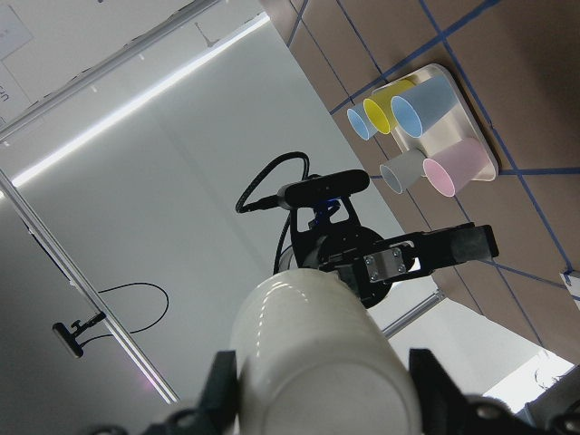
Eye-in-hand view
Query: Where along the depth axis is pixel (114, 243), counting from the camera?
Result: Approximately 2.36 m
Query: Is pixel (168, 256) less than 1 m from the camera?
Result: No
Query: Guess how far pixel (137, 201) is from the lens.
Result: Approximately 2.36 m
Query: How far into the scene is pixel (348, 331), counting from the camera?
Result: Approximately 0.14 m
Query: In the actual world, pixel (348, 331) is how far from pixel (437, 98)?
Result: Approximately 0.58 m
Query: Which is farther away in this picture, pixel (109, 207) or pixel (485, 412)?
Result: Pixel (109, 207)
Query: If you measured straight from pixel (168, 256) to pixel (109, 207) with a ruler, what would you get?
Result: Approximately 0.42 m
